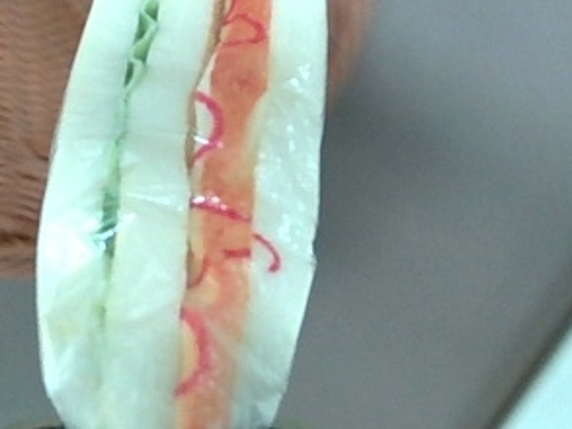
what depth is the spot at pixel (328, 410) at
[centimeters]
38.9 cm
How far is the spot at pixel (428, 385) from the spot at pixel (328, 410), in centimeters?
5.0 cm
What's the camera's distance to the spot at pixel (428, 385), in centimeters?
38.0 cm
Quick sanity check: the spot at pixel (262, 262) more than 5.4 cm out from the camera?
yep
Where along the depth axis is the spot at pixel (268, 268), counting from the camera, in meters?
0.117 m
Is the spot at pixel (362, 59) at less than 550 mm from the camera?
yep
